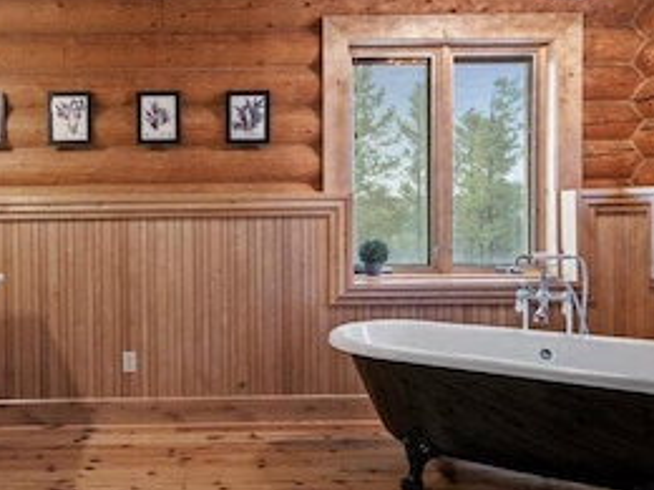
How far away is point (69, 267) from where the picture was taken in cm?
349

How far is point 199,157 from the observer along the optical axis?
3.70m

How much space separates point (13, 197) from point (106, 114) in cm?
69

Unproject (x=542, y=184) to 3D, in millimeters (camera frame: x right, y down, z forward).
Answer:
(1169, -362, 4309)

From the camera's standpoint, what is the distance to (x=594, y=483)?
111 inches

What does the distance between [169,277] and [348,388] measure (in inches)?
45.7

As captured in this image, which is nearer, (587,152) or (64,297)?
(64,297)

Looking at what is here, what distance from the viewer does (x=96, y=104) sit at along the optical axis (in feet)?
11.6

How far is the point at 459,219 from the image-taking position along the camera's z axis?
4.25 m

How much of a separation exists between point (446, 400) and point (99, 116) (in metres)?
2.25

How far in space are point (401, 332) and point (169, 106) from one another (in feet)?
5.54

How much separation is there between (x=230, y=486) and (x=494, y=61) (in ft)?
9.28

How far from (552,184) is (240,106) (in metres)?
1.84

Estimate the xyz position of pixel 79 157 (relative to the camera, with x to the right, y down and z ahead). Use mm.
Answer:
(-1379, -491, 3538)

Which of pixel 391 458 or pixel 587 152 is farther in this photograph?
pixel 587 152

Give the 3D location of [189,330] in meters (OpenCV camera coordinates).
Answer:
(-0.77, 0.46, 3.66)

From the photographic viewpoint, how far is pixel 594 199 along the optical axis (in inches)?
162

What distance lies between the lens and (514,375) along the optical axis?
2740 millimetres

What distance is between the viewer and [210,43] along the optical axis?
366 cm

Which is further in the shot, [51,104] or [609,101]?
[609,101]

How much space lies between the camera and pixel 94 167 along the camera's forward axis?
3560 mm
